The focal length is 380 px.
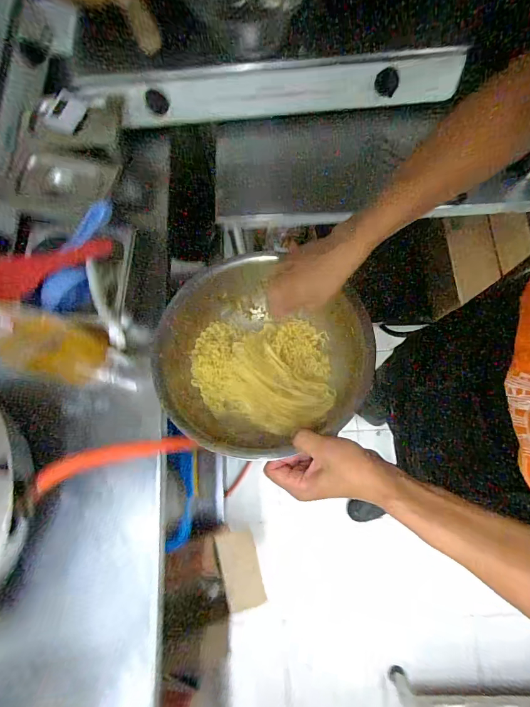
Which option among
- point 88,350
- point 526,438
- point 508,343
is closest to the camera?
point 526,438

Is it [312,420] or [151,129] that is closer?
[312,420]

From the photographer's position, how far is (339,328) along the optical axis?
58.1 centimetres

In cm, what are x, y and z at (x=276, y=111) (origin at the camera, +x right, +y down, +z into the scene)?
(2.2, -45.4, 71.2)

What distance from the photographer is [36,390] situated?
591mm

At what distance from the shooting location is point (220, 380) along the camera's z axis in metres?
0.559

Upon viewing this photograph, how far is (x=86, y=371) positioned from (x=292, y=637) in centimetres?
111.6

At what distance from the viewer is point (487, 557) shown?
0.350 meters

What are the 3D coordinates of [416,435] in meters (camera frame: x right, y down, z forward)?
(0.188, 0.101, 0.473)

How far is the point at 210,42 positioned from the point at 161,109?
146mm

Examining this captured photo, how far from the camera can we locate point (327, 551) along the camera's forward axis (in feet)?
4.466

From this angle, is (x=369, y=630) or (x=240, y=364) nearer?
(x=240, y=364)

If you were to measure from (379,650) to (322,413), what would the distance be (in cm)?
112.2

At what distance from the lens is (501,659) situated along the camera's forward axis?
3.812ft

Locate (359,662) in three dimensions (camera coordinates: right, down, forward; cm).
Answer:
(29.3, 95.0, 119.9)

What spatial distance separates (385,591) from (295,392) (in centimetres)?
111.8

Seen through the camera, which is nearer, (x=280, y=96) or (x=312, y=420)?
(x=312, y=420)

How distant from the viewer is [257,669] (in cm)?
117.2

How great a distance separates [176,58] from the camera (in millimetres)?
637

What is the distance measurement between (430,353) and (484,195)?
13.91 inches

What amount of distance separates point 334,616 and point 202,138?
4.657 feet

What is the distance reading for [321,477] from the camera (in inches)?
16.32

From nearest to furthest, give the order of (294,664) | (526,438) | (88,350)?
1. (526,438)
2. (88,350)
3. (294,664)
